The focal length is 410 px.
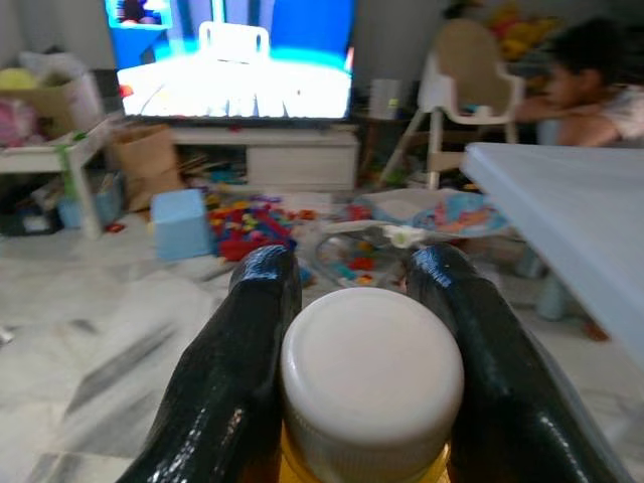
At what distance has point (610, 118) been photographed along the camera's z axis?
42.02 inches

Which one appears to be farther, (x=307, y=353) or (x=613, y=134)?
(x=613, y=134)

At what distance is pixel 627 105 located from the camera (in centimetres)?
108.3

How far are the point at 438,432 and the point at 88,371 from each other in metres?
1.321

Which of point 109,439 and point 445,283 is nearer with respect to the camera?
point 445,283

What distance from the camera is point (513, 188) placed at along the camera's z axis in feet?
1.763

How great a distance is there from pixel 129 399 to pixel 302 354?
1.198 meters

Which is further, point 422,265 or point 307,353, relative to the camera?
point 422,265

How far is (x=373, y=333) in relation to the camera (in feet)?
0.218

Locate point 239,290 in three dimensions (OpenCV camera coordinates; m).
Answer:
(-0.014, 0.010, 0.073)

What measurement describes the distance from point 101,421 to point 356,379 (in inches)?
46.81

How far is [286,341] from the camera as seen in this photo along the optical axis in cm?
6.6

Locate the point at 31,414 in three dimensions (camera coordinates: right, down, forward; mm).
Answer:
(-730, 449, 1027)

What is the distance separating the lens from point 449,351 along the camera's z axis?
65 millimetres

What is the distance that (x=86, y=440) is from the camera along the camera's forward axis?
975 millimetres

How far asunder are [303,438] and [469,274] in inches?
1.67

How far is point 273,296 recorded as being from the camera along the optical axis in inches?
2.79

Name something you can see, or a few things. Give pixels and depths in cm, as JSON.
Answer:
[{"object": "white cap", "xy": [371, 366], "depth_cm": 6.2}]
